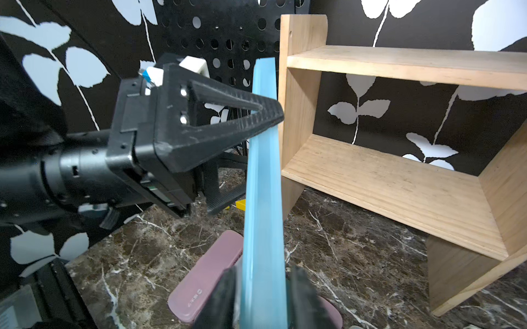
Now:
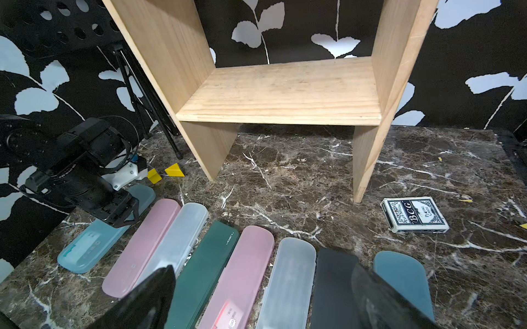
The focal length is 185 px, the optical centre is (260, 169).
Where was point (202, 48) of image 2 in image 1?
[311, 118]
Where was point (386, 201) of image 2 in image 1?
[471, 327]
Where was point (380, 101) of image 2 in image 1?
[506, 239]
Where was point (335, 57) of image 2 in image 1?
[426, 157]
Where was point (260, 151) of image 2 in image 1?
[326, 214]
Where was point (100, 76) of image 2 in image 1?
[206, 105]
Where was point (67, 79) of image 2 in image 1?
hidden
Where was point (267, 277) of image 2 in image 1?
out of view
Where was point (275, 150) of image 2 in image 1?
[341, 219]
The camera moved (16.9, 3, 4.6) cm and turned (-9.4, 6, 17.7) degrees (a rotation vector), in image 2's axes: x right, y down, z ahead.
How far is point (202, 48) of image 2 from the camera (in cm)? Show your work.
In image 1: (311, 118)
Lens distortion: small, but non-square pixels can throw off triangulation
Depth ≈ 44.3 cm
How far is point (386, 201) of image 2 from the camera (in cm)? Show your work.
In image 1: (471, 327)
Lens distortion: small, but non-square pixels can throw off triangulation
Depth ≈ 39.2 cm
